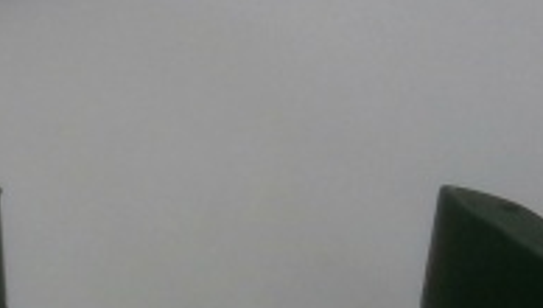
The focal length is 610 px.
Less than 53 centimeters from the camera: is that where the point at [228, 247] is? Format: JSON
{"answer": true}
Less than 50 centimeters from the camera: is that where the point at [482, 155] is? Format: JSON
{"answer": true}
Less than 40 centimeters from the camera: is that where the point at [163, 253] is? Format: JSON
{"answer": true}
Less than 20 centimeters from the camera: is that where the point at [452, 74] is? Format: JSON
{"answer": false}
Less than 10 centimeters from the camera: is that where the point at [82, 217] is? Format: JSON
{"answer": false}
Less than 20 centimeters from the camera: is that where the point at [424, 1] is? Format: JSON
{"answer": false}
